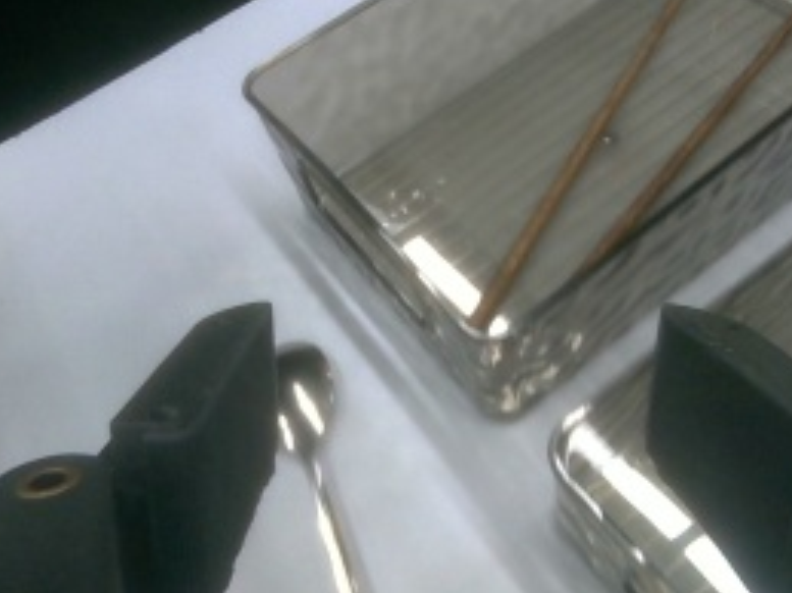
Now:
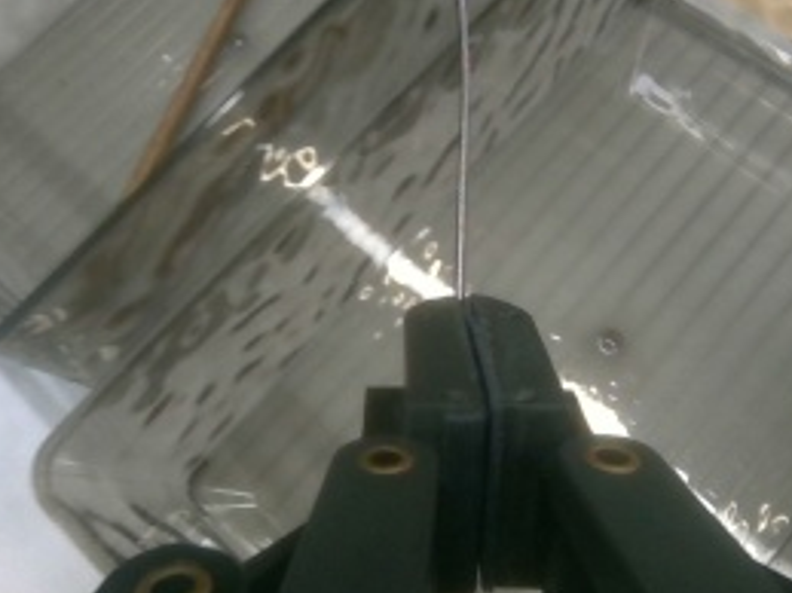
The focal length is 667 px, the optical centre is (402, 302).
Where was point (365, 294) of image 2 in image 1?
hidden
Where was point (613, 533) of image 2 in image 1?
on the gripper
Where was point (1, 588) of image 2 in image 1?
[379, 576]
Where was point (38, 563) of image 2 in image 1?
[414, 560]
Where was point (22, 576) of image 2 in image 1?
[399, 569]
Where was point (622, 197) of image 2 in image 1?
out of view
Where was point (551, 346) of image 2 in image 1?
out of view
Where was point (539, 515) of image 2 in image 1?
on the gripper
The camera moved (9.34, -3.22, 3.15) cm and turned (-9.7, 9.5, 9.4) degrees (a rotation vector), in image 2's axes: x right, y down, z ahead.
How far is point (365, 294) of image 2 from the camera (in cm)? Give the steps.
Match in image 1: hidden, so can't triangulate
Estimated depth ≈ 22.7 cm
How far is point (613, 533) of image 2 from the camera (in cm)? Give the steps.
Match in image 1: it moves with the camera, so can't triangulate
Estimated depth ≈ 5.9 cm
